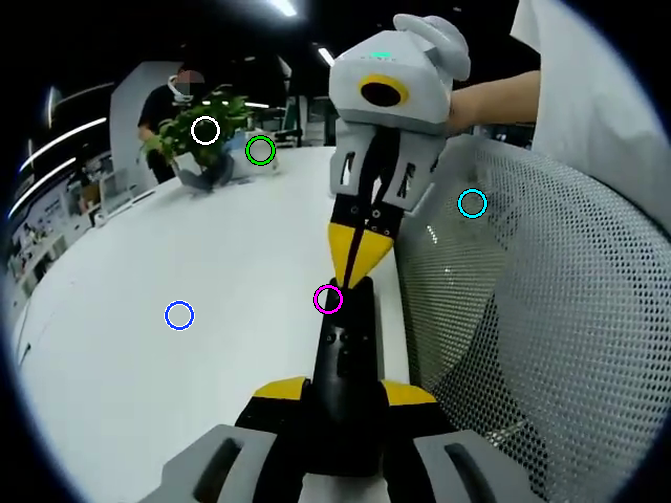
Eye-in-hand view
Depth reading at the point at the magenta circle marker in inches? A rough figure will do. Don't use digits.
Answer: Seven inches
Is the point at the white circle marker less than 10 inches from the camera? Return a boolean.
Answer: False
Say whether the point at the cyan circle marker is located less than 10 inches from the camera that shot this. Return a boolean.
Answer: True
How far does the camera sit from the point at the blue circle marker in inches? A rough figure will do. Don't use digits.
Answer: Six inches
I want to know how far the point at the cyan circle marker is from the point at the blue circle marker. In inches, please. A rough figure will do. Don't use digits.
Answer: Twelve inches
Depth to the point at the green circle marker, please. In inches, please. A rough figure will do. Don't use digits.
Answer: Twenty-one inches
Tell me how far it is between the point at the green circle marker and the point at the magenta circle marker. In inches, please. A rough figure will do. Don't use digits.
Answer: Twenty-two inches
